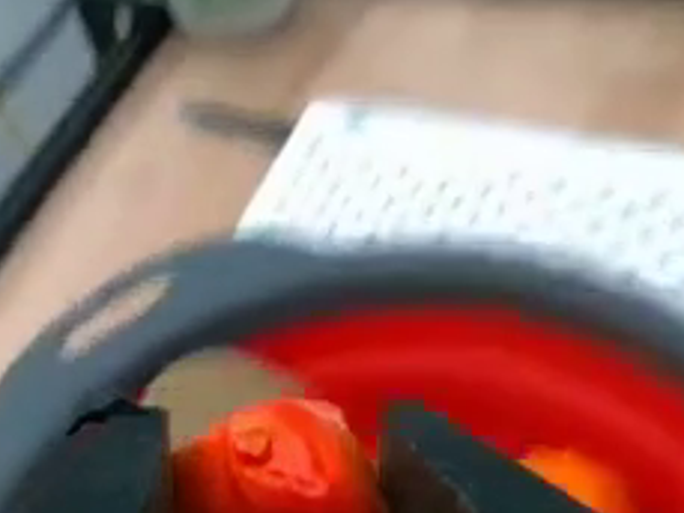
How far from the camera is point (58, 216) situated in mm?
600

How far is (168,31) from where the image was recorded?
700mm

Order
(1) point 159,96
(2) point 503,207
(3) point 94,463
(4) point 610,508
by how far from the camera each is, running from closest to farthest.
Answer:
(3) point 94,463 → (4) point 610,508 → (2) point 503,207 → (1) point 159,96

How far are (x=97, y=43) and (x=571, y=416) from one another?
22.34 inches

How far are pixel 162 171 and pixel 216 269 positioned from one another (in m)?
0.37

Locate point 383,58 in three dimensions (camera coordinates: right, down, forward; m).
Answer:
(0.024, -0.129, 0.642)

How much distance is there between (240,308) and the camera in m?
0.24

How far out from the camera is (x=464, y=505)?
8.2 centimetres

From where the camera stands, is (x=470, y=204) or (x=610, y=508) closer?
(x=610, y=508)

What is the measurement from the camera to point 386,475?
4.03 inches

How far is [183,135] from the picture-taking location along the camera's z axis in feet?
2.06

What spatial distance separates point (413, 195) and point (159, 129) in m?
0.30

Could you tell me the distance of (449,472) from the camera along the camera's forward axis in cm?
8.7

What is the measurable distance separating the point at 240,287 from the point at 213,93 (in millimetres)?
421

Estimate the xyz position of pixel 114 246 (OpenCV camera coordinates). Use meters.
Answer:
(-0.139, -0.006, 0.575)

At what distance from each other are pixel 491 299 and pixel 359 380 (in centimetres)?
3.9

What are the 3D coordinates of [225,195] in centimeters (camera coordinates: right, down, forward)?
(-7.3, -3.7, 58.5)

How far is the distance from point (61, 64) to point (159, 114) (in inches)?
67.91

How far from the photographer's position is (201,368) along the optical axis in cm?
22.7

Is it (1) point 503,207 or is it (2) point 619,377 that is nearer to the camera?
(2) point 619,377

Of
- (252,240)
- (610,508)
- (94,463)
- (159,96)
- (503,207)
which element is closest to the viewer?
(94,463)

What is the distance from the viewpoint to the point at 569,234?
0.35 meters

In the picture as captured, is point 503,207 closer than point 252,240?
No
